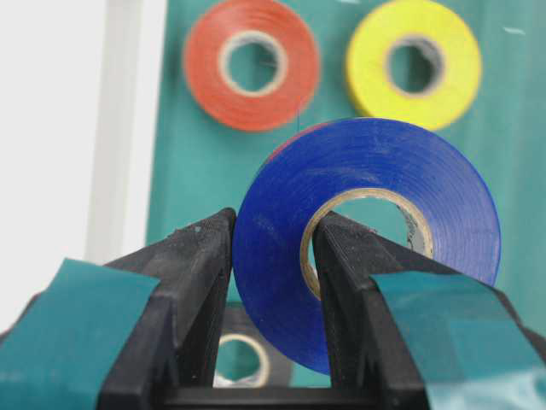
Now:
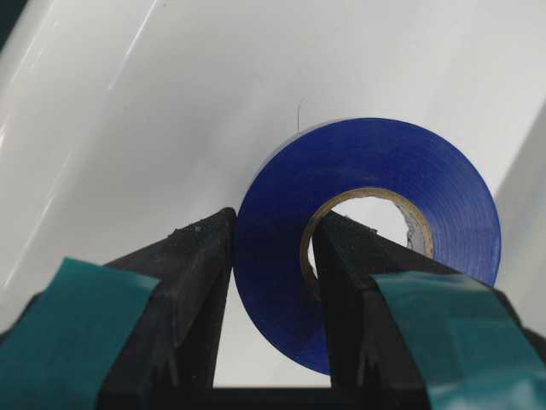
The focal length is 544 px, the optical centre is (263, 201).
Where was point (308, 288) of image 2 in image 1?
moved
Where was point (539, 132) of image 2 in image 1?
[104, 85]
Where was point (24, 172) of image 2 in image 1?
out of view
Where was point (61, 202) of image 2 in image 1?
out of view
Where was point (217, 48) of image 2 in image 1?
out of view
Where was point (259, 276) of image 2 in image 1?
moved
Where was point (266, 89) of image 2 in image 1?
out of view
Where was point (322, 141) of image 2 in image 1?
moved
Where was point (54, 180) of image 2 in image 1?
out of view
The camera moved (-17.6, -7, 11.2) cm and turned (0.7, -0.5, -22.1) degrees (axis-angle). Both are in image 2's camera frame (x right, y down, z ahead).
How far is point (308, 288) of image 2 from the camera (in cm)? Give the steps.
Match in image 1: it moved, so can't triangulate
Estimated depth ~ 13.5 cm
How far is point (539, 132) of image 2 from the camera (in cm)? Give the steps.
Match in image 1: (104, 85)
Lens distortion: small
Corrected for the turn = (104, 85) rotated by (-0.7, 0.5, 22.1) degrees = (163, 42)
Disparity in x = 163 - 539 = -376 px
Pixels from centre = 163 - 263 = -100 px
Depth = (focal length * move right - pixels from centre * move ahead) / disparity = (544 * (-17.6) - (-100) * 11.2) / (-376) = (-9574.4 - (-1120)) / (-376) = -8454.4 / (-376) = 22.5 cm
